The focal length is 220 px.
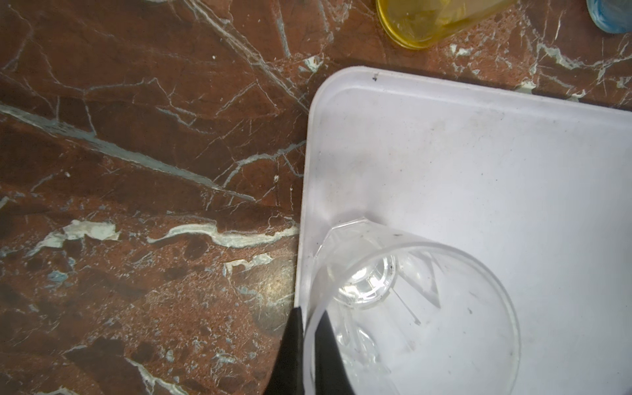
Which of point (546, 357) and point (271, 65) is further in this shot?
point (546, 357)

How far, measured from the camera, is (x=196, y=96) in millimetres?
148

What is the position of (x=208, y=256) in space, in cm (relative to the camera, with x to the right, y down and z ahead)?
(-7.7, 4.1, 16.1)

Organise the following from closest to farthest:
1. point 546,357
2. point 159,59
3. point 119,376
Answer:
point 159,59 → point 119,376 → point 546,357

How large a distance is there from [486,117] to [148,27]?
246 mm

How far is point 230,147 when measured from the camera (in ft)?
0.507

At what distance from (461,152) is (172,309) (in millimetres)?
246

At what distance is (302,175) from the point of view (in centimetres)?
16.4

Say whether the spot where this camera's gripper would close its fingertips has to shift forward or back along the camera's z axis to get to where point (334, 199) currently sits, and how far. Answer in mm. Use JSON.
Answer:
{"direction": "forward", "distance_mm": 72}

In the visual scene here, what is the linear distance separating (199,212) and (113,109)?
80 millimetres

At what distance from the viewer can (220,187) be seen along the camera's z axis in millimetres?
157

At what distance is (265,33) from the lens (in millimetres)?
149

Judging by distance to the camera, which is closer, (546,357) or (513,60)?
(513,60)

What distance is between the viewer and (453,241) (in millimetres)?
184

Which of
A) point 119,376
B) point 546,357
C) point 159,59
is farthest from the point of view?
point 546,357

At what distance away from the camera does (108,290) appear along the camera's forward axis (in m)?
0.155

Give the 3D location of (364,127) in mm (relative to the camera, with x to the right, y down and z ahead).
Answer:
(36, -47, 162)

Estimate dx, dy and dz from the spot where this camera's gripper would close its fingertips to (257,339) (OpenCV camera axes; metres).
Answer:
(-0.044, 0.054, 0.080)

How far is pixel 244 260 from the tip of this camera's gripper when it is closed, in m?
0.088

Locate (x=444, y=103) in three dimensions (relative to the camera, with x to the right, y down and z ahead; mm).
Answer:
(99, -66, 168)

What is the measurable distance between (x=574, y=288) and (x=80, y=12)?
0.435 meters

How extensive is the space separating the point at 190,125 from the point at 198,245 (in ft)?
0.256

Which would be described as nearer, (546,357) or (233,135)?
(233,135)

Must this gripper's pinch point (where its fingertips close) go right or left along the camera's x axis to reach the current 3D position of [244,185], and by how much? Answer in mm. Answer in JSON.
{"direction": "left", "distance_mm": 49}

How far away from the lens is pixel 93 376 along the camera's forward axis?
0.160 metres

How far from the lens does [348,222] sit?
0.169 meters

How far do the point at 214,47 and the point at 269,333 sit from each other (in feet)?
0.646
